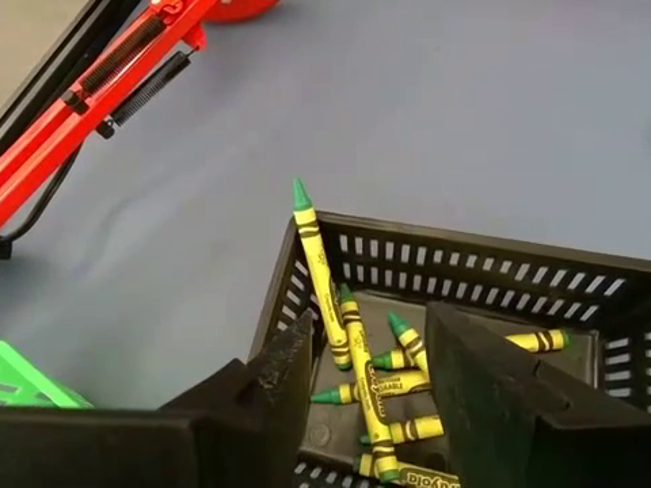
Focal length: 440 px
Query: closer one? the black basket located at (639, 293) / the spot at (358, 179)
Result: the black basket located at (639, 293)
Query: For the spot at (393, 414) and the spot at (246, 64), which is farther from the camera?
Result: the spot at (246, 64)
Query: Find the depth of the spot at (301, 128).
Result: 27.5 centimeters
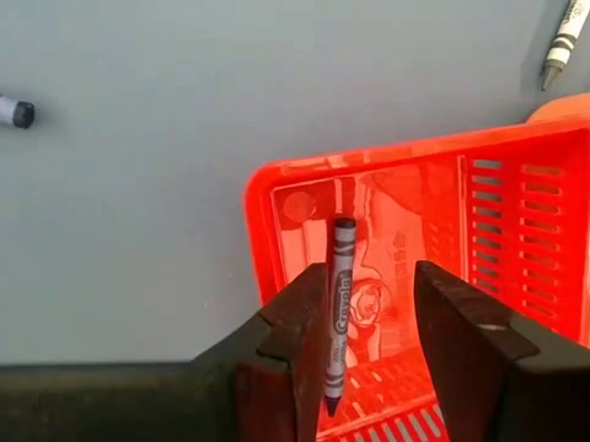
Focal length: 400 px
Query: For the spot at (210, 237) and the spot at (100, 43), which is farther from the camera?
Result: the spot at (210, 237)
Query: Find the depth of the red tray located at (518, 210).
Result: 14.9 centimeters
